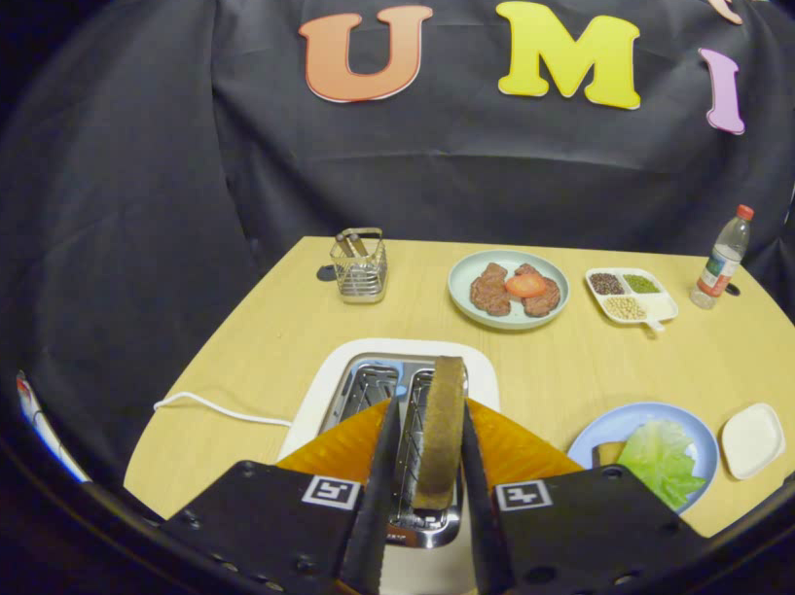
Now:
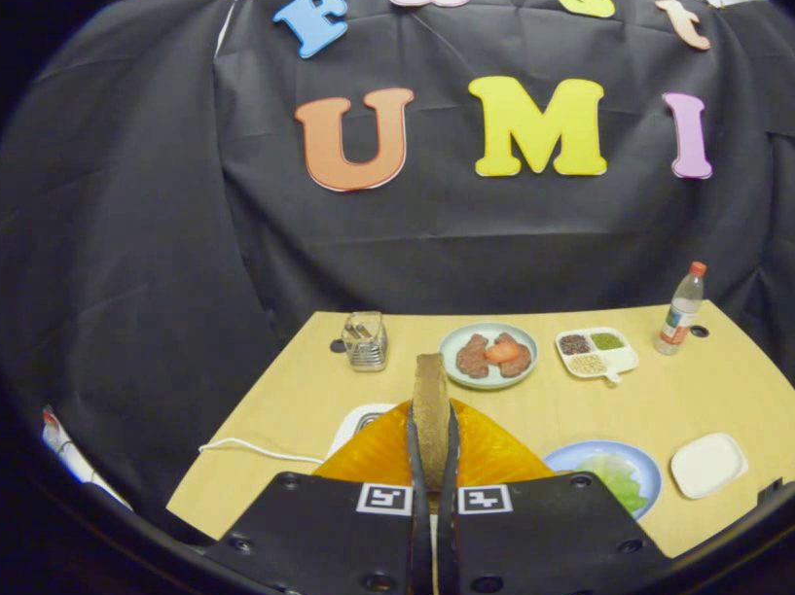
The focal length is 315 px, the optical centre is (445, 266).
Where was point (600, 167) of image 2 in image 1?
[634, 102]
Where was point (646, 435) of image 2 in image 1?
[695, 398]
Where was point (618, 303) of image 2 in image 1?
[648, 248]
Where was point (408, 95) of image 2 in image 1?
[427, 12]
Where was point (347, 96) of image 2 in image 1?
[359, 12]
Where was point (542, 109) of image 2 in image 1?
[575, 37]
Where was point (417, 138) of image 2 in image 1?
[434, 52]
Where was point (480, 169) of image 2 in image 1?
[503, 86]
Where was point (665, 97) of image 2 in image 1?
[700, 51]
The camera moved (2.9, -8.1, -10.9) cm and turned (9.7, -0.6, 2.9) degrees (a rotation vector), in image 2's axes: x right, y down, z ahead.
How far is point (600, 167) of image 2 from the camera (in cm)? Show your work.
Same point in image 1: (634, 102)
Lens distortion: too large to triangulate
Depth by eye ~ 74.0 cm
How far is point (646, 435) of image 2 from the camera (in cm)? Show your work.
Same point in image 1: (695, 398)
Lens distortion: too large to triangulate
Depth by eye ~ 35.6 cm
